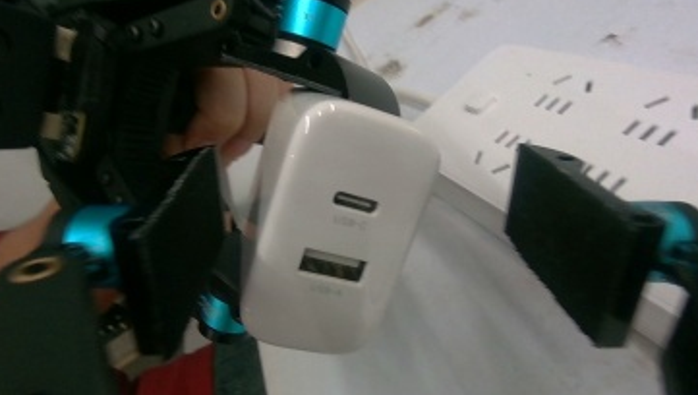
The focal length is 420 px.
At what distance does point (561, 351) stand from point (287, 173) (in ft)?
0.405

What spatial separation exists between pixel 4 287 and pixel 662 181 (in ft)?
0.585

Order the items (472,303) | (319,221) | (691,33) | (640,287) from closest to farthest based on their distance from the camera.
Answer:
1. (640,287)
2. (319,221)
3. (472,303)
4. (691,33)

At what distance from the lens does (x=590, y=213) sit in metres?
0.081

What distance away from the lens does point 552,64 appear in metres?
0.207

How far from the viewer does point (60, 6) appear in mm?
136

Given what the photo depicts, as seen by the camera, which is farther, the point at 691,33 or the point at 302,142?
the point at 691,33

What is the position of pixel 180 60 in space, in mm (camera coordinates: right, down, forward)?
(-51, -41, 125)

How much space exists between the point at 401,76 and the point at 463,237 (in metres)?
0.170

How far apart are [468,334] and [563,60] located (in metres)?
0.136

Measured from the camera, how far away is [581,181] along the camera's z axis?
3.40 inches

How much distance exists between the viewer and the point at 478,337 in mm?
172

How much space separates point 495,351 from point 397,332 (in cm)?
4.4

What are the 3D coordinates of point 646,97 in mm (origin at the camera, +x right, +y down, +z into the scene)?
(116, -39, 168)

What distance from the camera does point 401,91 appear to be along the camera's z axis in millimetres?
310

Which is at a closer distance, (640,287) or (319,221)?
(640,287)

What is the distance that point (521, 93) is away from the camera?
205 mm

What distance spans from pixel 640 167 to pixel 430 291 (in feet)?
0.316

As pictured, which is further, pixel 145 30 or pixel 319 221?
pixel 145 30

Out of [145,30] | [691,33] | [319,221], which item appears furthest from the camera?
[691,33]

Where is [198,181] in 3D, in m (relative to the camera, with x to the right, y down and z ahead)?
(-0.035, -0.004, 0.097)

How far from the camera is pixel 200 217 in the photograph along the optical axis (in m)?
0.096

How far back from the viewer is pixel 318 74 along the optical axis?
104 mm
